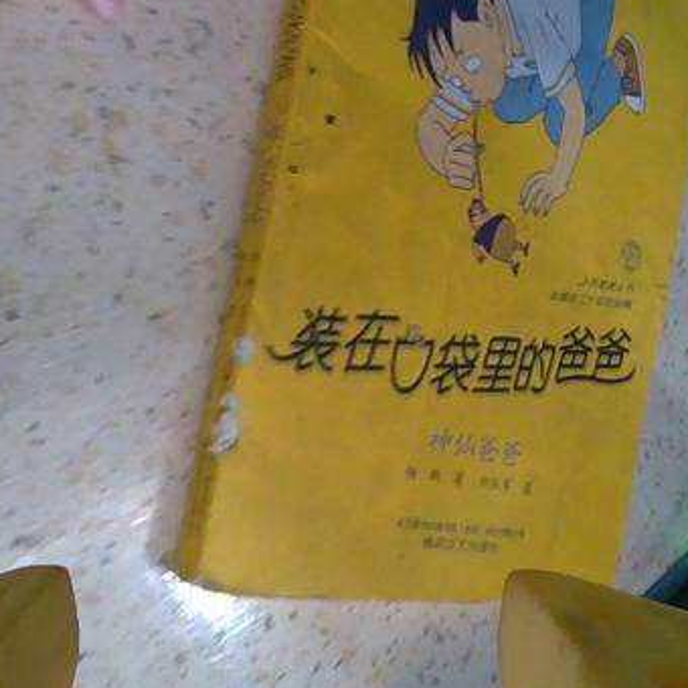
how much left or right till im lined up with the yellow book at (440,349)
[cm]
Answer:
3.8 right
How far does the hand need to go straight ahead to be even with the yellow book at (440,349) (cm)?
Answer:
10.6
